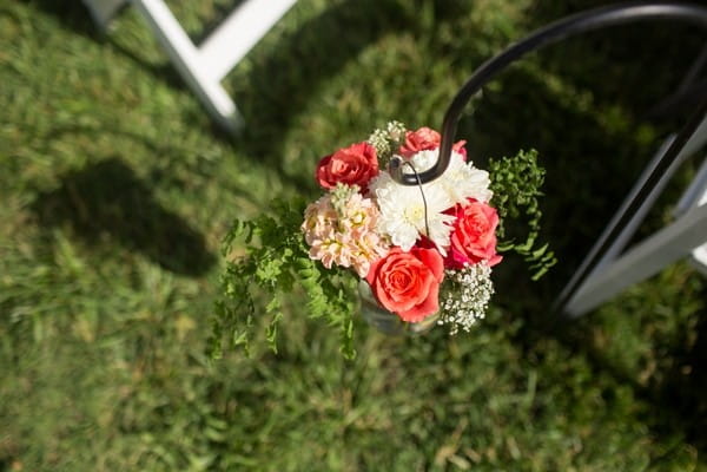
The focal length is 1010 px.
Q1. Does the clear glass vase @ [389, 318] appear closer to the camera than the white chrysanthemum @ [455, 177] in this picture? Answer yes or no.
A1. no

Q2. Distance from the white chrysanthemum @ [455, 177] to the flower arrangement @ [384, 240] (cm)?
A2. The distance is about 7.5 centimeters.

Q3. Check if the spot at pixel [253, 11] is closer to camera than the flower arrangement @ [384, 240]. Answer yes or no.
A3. no

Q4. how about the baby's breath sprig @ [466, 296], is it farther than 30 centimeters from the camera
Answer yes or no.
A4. yes

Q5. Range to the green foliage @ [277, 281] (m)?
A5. Close to 0.874 meters.

